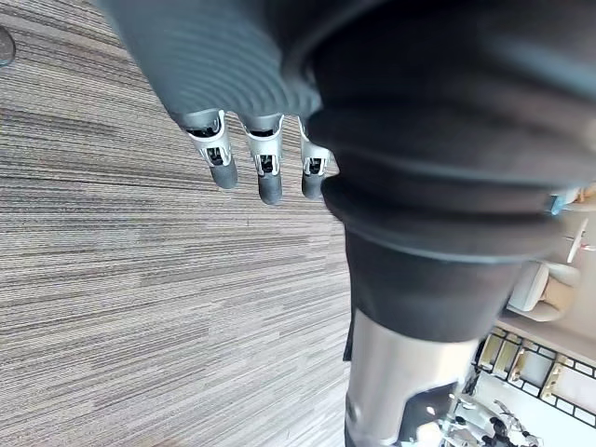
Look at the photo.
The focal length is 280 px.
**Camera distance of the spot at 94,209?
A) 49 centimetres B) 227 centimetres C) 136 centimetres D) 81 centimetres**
A)

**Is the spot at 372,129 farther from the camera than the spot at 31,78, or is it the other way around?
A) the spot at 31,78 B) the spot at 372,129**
A)

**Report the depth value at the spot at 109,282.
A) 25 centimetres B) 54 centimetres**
B)

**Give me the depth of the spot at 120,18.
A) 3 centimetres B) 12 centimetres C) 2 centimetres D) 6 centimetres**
D)

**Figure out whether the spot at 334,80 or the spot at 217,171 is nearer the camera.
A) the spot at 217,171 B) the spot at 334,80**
B)

